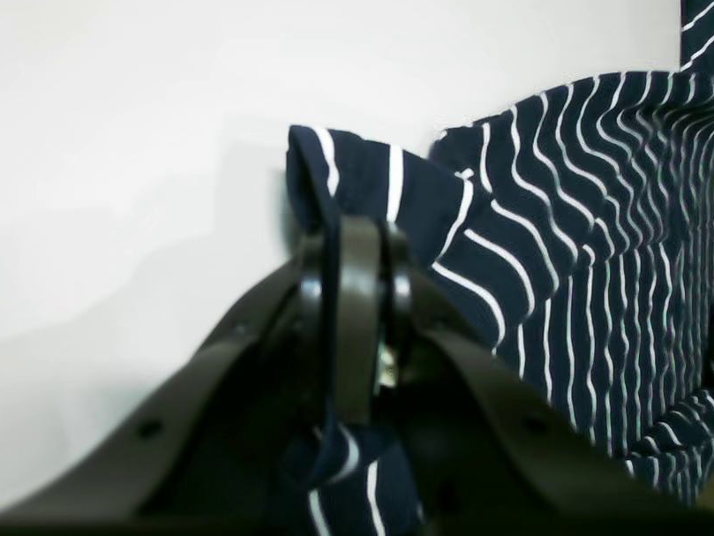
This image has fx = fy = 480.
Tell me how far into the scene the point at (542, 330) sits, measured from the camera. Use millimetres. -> Roughly 248 millimetres.
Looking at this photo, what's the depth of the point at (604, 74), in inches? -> Roughly 10.6 inches.
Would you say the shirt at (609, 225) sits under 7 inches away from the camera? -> No.
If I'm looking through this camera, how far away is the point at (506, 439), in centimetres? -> Roughly 6.1 centimetres.
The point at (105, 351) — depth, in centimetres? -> Roughly 12.6 centimetres.
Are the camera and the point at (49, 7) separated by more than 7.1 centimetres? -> Yes.
